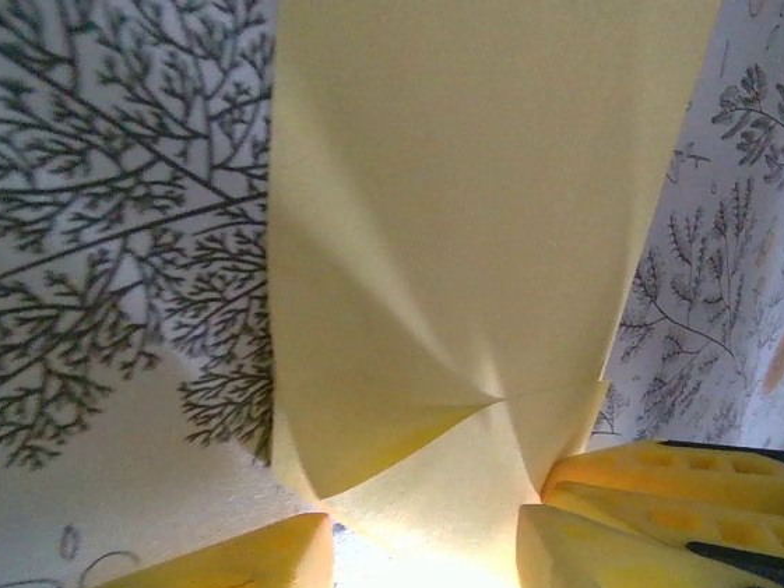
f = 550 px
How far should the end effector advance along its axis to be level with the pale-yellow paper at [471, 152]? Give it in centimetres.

2.7cm.

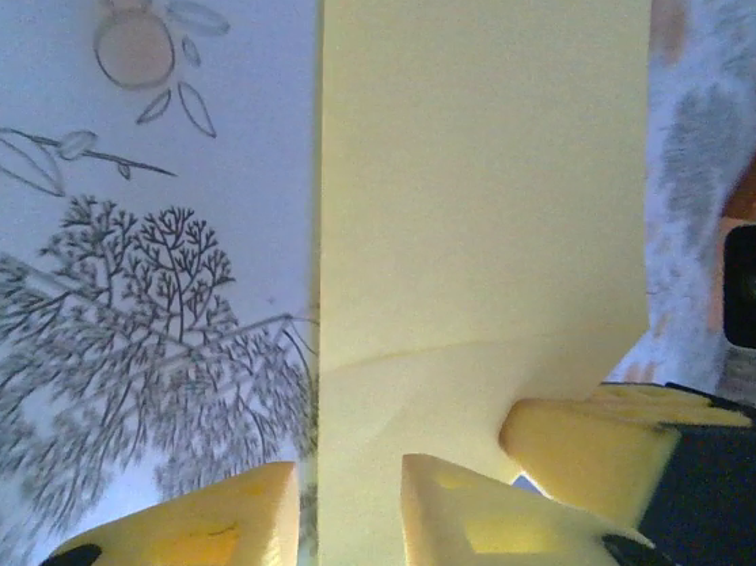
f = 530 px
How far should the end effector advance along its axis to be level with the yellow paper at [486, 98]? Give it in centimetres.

7.4cm.

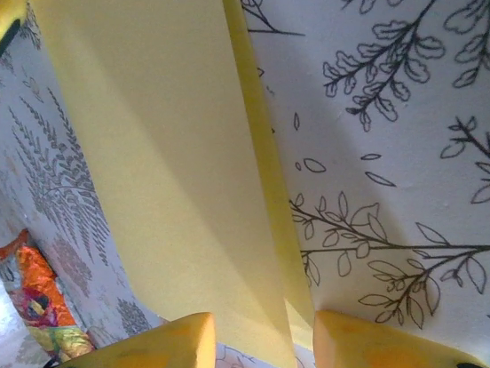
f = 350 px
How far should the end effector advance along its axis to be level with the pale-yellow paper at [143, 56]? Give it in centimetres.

3.1cm.

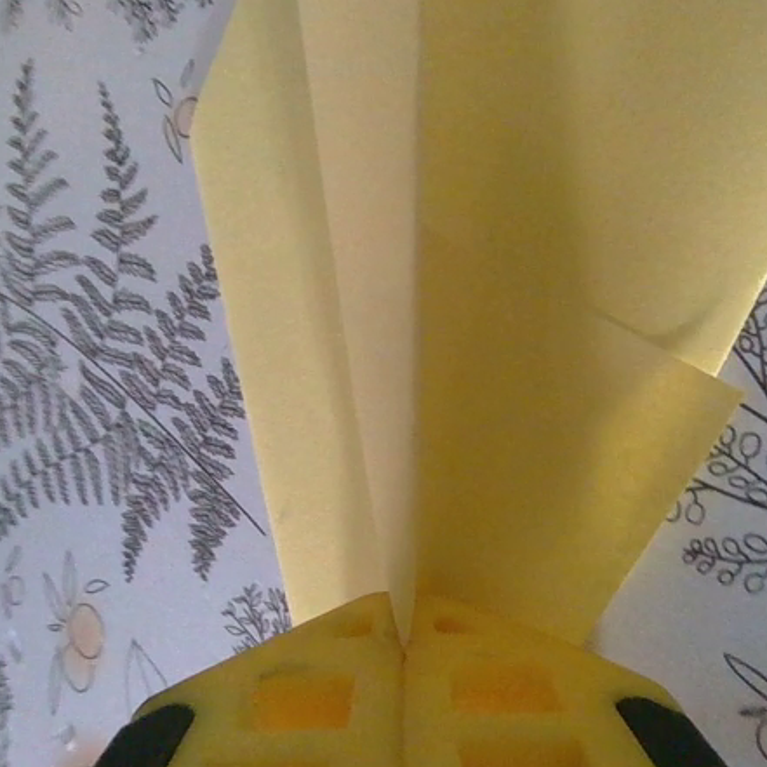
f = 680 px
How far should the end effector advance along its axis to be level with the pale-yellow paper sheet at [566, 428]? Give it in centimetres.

0.5cm.

